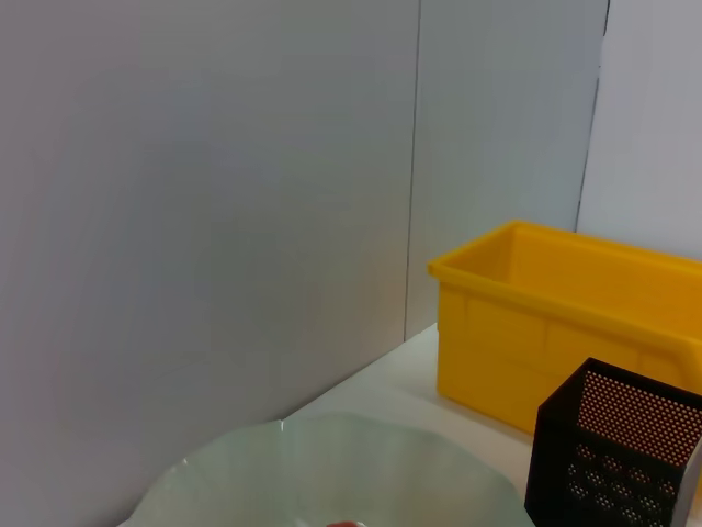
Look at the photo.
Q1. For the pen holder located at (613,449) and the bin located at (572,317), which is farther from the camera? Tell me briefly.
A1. The bin sits farther back.

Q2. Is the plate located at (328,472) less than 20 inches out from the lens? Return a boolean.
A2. True

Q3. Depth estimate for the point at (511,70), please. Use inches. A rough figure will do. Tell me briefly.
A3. Maybe 26 inches.

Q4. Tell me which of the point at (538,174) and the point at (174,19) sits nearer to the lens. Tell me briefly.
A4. Pretty sure it's the point at (174,19).

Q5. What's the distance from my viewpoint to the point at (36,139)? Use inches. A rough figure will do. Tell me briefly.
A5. The camera is 13 inches from the point at (36,139).

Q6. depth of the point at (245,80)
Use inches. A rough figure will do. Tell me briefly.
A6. Depth: 16 inches.

